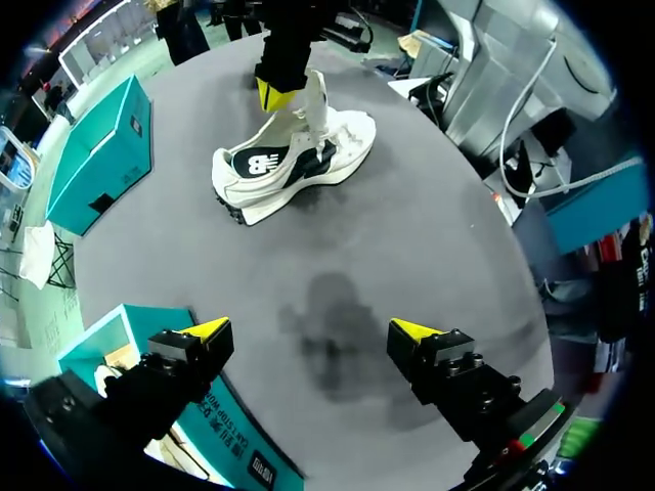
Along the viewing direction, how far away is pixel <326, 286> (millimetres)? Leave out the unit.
303
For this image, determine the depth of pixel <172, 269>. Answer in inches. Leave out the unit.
11.7
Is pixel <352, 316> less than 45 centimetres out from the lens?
Yes.
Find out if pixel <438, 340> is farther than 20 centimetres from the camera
No.
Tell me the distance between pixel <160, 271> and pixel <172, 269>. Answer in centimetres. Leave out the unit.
2.9
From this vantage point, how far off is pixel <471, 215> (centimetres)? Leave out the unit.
34.7
